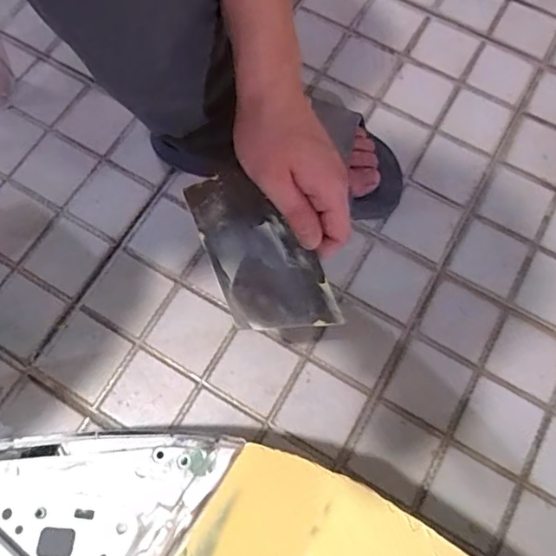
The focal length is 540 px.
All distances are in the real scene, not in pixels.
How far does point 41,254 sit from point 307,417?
0.323 meters

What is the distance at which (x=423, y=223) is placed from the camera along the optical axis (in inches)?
23.28

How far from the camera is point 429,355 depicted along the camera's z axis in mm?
550

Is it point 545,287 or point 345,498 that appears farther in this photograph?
point 545,287

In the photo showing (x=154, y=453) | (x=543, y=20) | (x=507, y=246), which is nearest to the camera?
(x=154, y=453)

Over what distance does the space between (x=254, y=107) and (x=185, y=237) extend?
0.804 ft

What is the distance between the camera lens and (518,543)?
507 millimetres

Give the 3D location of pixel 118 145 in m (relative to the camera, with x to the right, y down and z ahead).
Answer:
(-0.183, -0.153, 0.605)

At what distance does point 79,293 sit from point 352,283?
285 millimetres

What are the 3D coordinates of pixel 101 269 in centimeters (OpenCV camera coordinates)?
(-18.5, -0.9, 55.9)

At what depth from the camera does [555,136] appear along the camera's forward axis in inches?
25.06

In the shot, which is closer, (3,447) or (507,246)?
(3,447)

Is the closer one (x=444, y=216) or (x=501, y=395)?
(x=501, y=395)

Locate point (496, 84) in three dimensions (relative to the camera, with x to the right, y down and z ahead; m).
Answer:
(0.260, -0.231, 0.641)

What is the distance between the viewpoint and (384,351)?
1.792 ft

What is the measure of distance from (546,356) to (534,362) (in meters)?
0.015

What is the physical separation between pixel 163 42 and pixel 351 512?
13.19 inches

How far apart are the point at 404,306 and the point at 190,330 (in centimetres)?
22.0

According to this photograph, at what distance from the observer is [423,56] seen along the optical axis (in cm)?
65.3

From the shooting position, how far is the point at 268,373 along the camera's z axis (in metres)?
0.537

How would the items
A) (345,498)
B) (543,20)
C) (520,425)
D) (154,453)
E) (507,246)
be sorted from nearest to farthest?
(345,498), (154,453), (520,425), (507,246), (543,20)

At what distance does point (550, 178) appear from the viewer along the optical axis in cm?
61.8

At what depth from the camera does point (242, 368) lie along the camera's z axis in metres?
0.536
